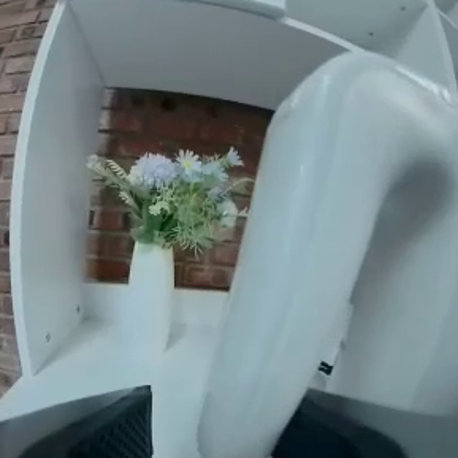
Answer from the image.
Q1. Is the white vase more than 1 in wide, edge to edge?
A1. yes

